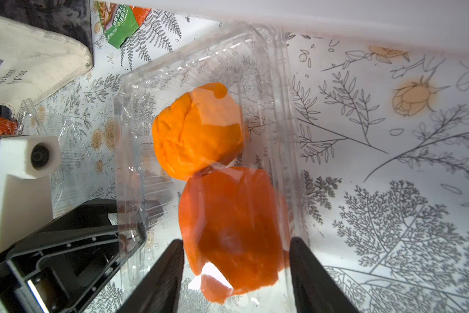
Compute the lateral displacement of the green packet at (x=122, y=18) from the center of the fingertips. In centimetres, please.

Left: 14.8cm.

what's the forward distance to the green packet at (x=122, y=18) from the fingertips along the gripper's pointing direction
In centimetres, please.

23.6cm.

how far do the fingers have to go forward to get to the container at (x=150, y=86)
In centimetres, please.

17.7cm.

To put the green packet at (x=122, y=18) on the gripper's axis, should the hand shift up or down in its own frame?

Up.

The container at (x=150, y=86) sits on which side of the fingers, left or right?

Left.

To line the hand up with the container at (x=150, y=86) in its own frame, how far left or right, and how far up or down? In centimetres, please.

Left: 10.2cm / up: 3.0cm.

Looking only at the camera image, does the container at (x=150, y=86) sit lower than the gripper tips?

No.

